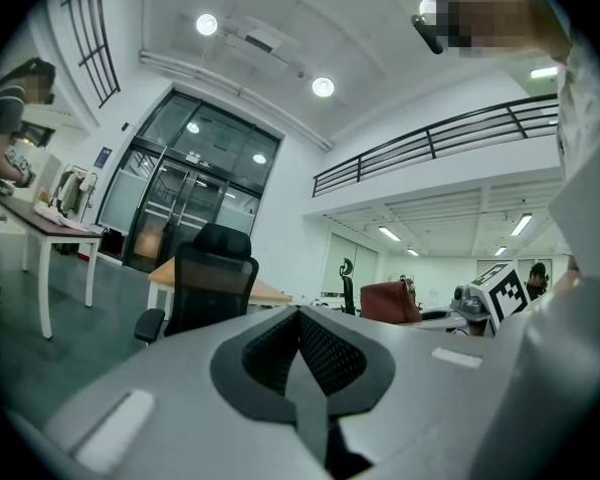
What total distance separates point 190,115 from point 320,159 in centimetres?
389.0

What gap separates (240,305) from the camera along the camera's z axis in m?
0.862

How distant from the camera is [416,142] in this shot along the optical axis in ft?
6.506

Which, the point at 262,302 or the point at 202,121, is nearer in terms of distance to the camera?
the point at 262,302

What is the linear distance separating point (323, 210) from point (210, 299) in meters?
3.093

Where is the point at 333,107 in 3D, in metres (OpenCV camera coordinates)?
(0.878, -3.424, 3.126)

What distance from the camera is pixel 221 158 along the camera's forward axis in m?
3.163

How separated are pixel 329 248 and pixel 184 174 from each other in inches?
169.86

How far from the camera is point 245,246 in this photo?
3.039ft

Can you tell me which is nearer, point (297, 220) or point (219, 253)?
point (219, 253)

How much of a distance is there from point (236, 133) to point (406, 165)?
405.6cm

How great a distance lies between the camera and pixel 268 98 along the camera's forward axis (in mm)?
3130

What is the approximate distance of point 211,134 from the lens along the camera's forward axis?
9.759ft

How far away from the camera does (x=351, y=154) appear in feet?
11.203

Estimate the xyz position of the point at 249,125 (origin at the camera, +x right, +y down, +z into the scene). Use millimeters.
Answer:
(-1408, -3226, 3507)

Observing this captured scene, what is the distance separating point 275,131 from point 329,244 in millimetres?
3696

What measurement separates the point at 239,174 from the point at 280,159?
1177 millimetres

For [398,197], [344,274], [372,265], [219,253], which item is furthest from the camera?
[372,265]

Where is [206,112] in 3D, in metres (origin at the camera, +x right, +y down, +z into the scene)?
(-2.438, -3.298, 2.837)

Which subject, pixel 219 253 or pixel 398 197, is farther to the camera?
pixel 398 197

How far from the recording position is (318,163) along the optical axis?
4.424 meters

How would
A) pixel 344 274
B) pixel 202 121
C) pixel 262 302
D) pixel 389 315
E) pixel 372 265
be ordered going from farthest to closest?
pixel 372 265, pixel 202 121, pixel 344 274, pixel 262 302, pixel 389 315

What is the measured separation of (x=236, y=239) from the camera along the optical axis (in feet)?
2.984
